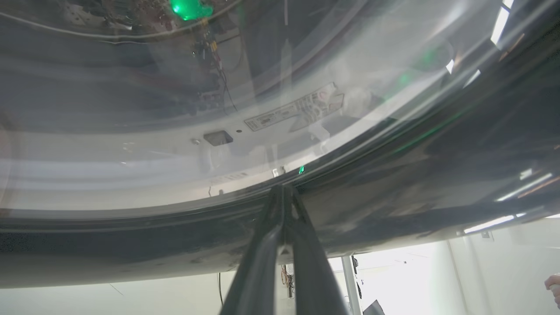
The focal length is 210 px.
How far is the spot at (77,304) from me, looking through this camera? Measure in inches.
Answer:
17.1
